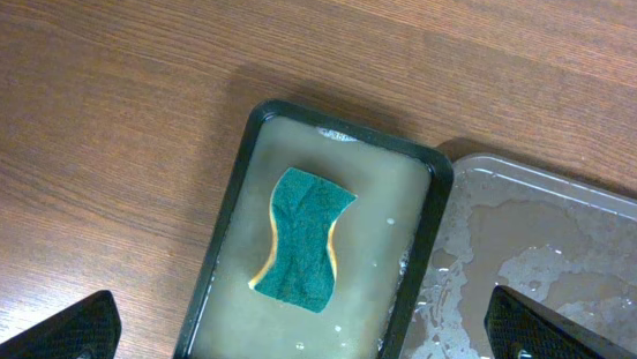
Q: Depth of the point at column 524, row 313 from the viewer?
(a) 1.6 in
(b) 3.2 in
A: (b) 3.2 in
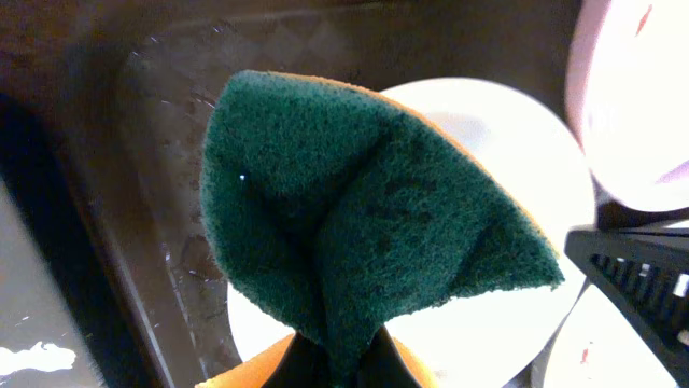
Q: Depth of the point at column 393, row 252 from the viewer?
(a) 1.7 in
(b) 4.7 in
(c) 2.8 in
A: (c) 2.8 in
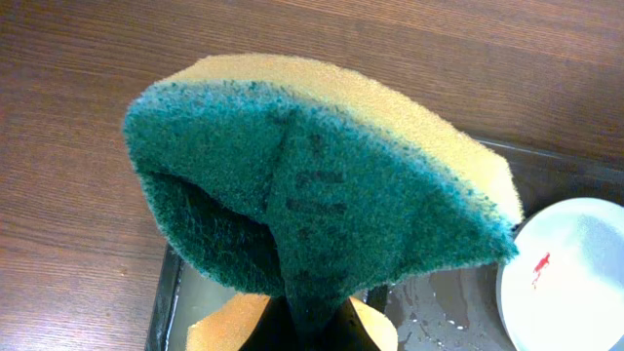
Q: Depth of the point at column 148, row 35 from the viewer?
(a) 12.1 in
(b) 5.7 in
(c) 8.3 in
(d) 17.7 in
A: (a) 12.1 in
